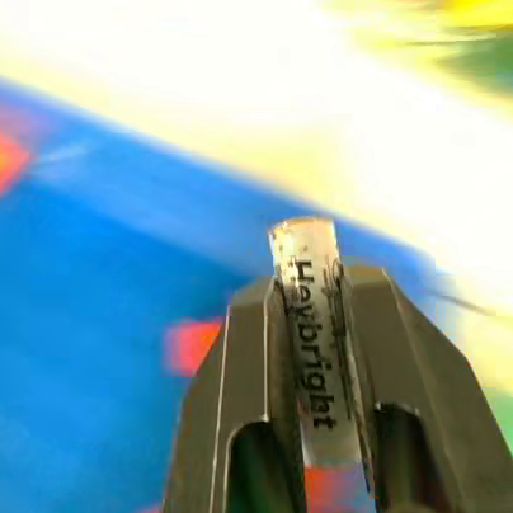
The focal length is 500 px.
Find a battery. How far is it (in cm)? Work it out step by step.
Location: (302, 241)
Edges: (299, 217), (339, 465)
Size in the image = sqrt((339 - 299)**2 + (465 - 217)**2) = 251 px
Physical size ~ 4.9 cm
Distance = focal length * physical size / size in the image = 500 * 4.9 / 251 = 9.8 cm
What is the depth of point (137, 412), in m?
0.206
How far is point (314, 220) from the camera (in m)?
0.096
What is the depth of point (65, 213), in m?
0.241
